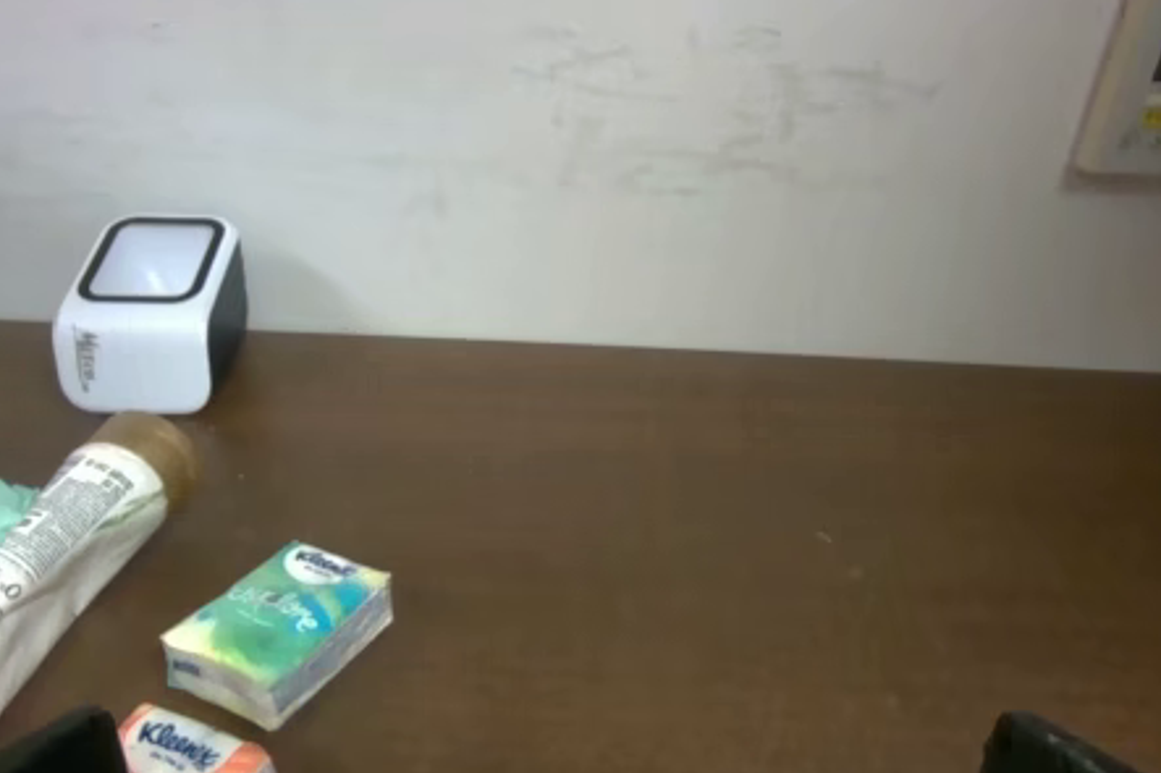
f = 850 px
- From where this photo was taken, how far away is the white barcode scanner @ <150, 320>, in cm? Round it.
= 49
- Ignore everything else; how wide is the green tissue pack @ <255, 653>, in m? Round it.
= 0.07
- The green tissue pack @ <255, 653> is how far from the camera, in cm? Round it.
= 30
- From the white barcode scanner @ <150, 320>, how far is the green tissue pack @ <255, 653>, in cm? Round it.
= 27
